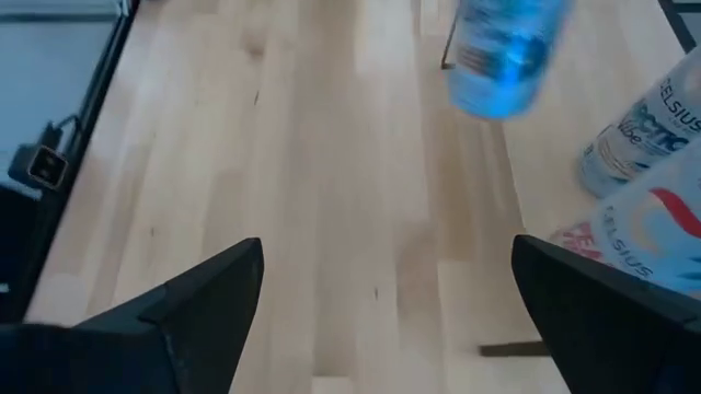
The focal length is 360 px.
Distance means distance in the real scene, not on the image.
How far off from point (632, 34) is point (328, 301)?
2.053ft

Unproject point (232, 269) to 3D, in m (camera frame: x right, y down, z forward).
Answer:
(-0.028, 0.018, 0.086)

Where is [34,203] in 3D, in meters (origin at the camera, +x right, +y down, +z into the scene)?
(-0.405, 0.008, 0.455)

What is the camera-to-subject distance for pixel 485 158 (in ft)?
1.573

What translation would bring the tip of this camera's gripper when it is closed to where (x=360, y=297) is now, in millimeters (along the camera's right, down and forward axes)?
(3, 96, 301)

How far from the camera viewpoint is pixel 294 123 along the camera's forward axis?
508mm

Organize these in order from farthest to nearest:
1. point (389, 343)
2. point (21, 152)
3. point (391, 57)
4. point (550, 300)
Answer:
point (391, 57)
point (21, 152)
point (389, 343)
point (550, 300)

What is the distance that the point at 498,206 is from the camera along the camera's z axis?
45.1 centimetres

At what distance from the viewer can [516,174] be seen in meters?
0.468

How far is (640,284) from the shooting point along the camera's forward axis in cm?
7.5

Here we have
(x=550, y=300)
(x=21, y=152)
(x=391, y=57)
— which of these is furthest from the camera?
(x=391, y=57)

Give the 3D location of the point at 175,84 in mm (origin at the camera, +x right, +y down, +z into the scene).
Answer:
(-265, -171, 543)

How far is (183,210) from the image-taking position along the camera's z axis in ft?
1.502

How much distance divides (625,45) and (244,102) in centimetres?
59.5

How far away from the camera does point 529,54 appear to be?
0.601 feet

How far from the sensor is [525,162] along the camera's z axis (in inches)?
18.73

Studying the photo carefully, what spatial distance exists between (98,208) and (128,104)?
0.168m

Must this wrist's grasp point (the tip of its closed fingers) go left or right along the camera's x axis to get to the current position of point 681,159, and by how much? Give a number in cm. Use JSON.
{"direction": "right", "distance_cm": 13.7}

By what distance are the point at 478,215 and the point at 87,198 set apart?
508 millimetres

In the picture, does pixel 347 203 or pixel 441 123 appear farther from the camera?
pixel 441 123

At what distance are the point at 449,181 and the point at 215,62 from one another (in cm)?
40.2

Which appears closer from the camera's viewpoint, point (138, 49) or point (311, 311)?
point (311, 311)

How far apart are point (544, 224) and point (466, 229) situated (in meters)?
0.098

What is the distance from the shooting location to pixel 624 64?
0.537 metres

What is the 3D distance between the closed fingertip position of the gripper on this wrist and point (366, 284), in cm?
31.7

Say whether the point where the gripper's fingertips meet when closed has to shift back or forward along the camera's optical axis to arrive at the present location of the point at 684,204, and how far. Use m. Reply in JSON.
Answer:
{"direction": "forward", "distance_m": 0.043}

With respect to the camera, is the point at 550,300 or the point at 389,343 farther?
the point at 389,343
